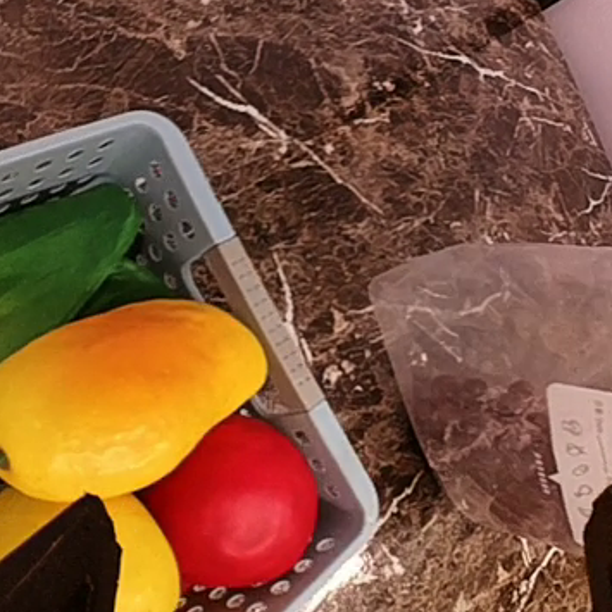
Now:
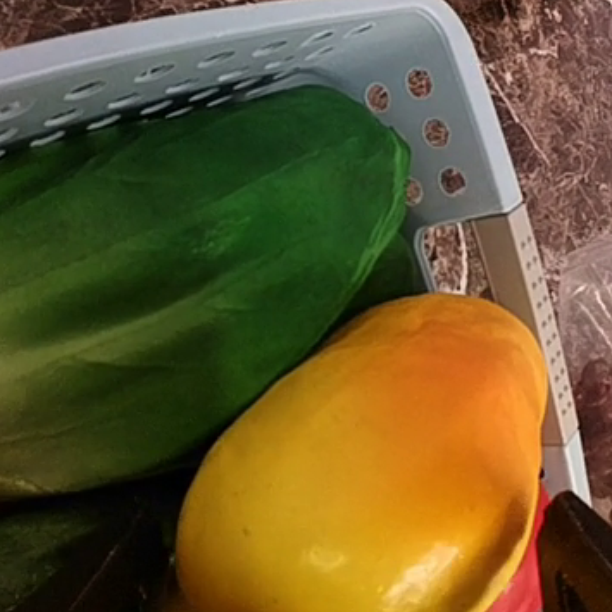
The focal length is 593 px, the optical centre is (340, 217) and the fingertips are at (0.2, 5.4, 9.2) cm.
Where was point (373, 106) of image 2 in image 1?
[141, 190]
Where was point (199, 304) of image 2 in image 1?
out of view
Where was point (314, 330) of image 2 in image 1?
[62, 315]
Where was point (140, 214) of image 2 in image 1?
out of view
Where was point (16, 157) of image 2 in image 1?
out of view
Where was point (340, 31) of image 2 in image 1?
[90, 148]
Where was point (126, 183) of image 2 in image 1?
out of view
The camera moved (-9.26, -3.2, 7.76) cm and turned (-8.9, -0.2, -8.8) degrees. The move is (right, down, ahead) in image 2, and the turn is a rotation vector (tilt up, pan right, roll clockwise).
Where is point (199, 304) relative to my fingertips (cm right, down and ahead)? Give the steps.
In image 1: out of view, so can't triangulate
Depth by eye ≈ 10.2 cm
Right of the camera = (x − centre x) × depth / focal length = (199 − 340) × 10.2 / 593 = -2.4 cm
Down from the camera = (y − centre y) × depth / focal length = (304 − 217) × 10.2 / 593 = 1.5 cm
Offset = (right, down, depth) − fingertips = (-2.4, 1.5, 10.2) − (0.2, 5.4, 9.2) = (-2.6, -3.9, 1.0) cm
Would the fingertips close on that exact spot? no
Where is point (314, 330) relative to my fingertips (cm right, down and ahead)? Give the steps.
In image 1: (62, 315)
Lens distortion: too large to triangulate
Depth by eye ≈ 11.2 cm
Right of the camera = (x − centre x) × depth / focal length = (314 − 340) × 11.2 / 593 = -0.5 cm
Down from the camera = (y − centre y) × depth / focal length = (330 − 217) × 11.2 / 593 = 2.1 cm
Offset = (right, down, depth) − fingertips = (-0.5, 2.1, 11.2) − (0.2, 5.4, 9.2) = (-0.7, -3.3, 2.0) cm
Would the fingertips close on that exact spot? no
